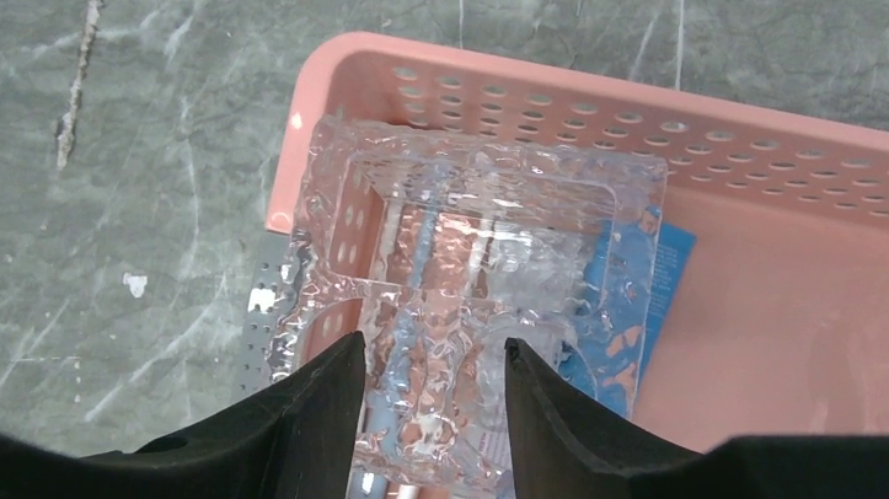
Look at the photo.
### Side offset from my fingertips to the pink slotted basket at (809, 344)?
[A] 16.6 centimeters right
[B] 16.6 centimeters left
A

